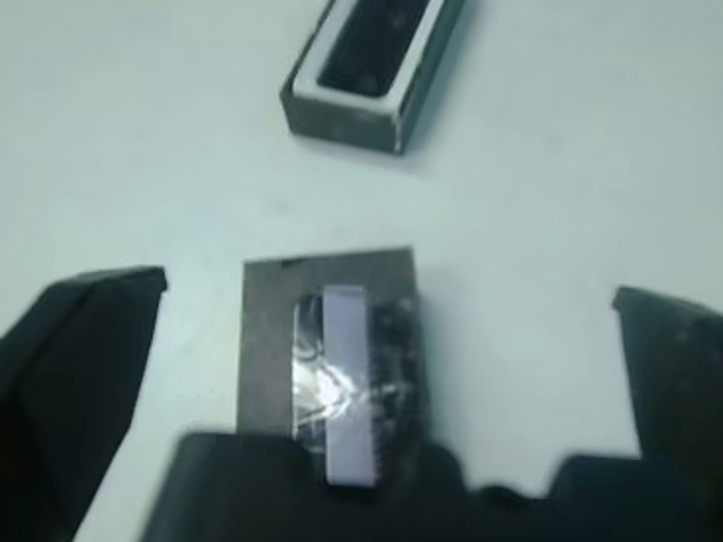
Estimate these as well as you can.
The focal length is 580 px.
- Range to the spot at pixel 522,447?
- Estimated at 0.166 meters.
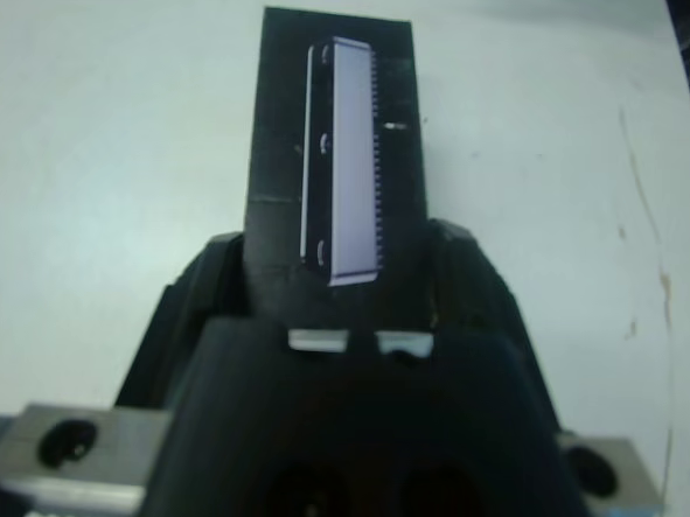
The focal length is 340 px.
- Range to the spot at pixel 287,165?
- Estimated at 0.102 meters.
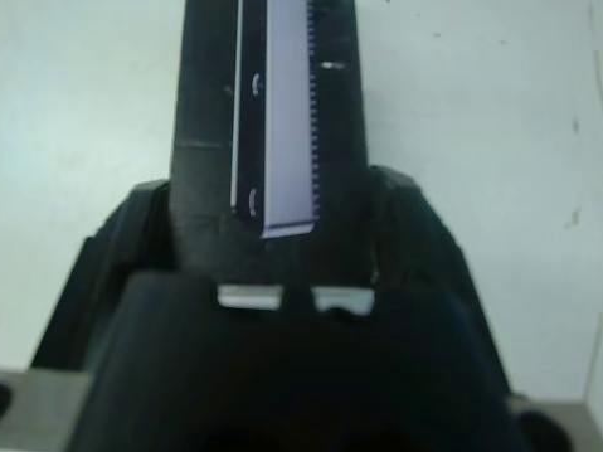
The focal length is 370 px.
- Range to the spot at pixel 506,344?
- Estimated at 0.178 meters.
